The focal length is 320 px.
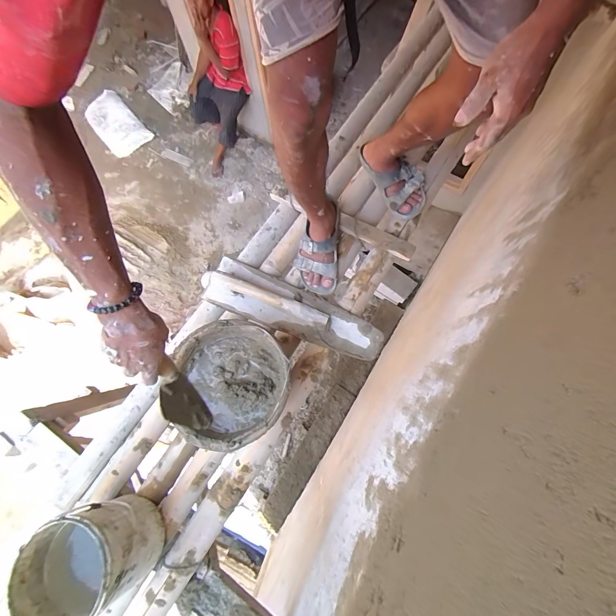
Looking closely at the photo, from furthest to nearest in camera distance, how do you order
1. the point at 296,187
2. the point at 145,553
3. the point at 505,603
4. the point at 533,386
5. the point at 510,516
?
the point at 145,553, the point at 296,187, the point at 533,386, the point at 510,516, the point at 505,603

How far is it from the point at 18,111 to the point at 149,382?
33.8 cm

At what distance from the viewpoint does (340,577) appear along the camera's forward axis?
645 millimetres

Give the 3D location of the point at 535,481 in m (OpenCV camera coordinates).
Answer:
(0.206, 0.158, 0.295)

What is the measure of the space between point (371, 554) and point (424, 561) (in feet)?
0.681

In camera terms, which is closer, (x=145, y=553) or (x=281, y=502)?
(x=145, y=553)

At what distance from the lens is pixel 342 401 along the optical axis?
2723 mm

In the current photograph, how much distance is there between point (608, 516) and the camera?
21.5 centimetres

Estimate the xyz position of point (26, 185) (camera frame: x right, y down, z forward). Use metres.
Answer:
(-0.249, -0.108, 0.287)

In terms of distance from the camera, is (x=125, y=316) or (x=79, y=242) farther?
(x=125, y=316)

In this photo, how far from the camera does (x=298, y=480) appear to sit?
257.2cm

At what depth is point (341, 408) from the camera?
106.72 inches

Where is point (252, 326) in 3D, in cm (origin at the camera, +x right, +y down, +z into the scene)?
(-11.8, 4.0, 69.4)

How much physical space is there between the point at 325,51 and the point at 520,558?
1.847 feet

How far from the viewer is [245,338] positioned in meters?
0.720

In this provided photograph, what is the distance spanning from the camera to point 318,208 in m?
0.749

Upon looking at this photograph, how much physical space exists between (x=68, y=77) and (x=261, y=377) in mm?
564

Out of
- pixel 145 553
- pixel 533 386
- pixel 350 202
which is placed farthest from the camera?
pixel 350 202

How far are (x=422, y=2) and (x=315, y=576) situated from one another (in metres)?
2.160

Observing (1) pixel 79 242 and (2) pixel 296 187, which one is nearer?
(1) pixel 79 242

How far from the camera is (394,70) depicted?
3.650 ft

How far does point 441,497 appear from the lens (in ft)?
1.457

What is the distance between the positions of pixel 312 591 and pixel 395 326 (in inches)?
88.96
